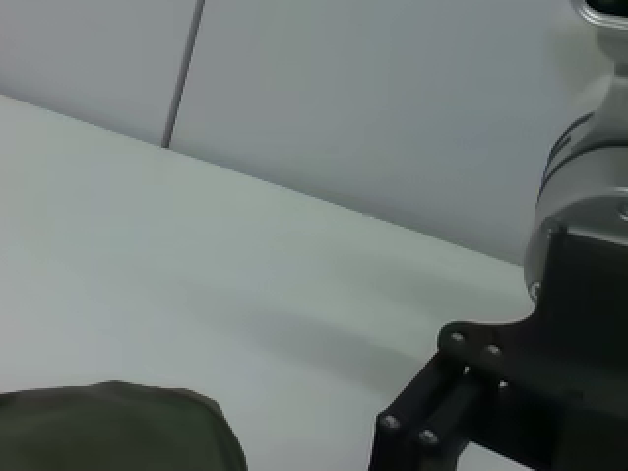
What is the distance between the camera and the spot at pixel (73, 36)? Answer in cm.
~88.8 cm.
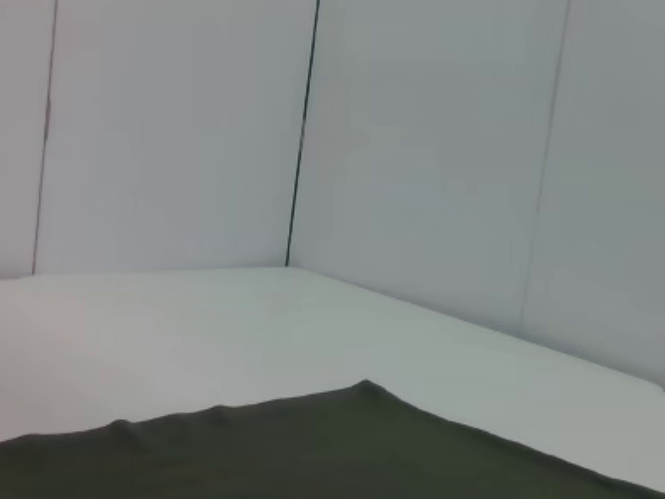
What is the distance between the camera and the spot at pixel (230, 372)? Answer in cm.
~87.6 cm.
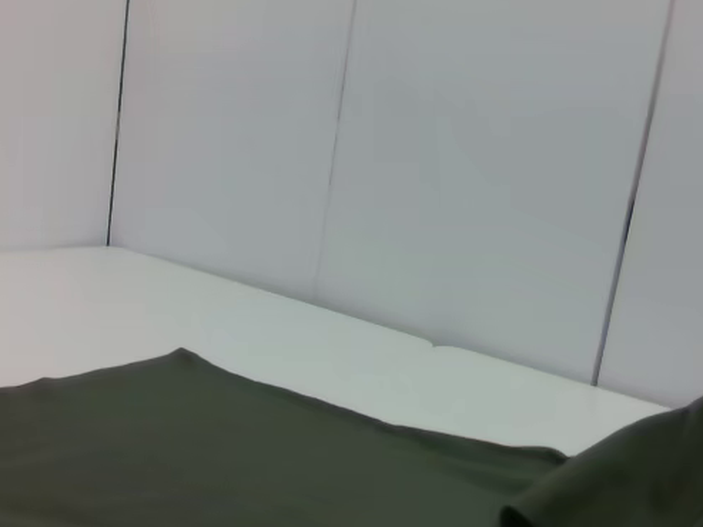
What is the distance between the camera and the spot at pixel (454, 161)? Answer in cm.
~102.6 cm.
